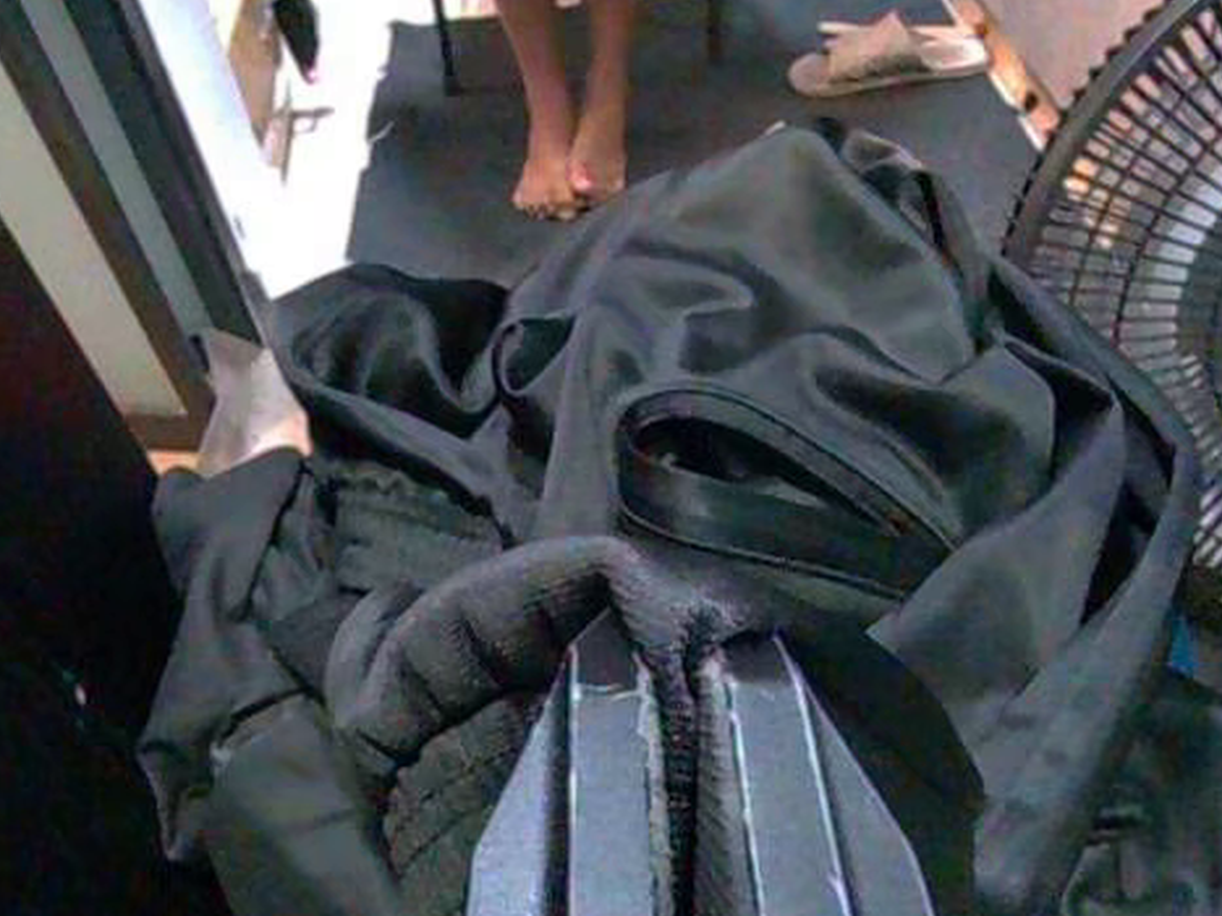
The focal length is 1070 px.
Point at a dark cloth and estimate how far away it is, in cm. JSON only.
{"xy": [770, 404], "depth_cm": 29.4}
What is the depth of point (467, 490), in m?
0.328
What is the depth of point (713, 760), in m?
0.078
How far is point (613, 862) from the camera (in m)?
0.069
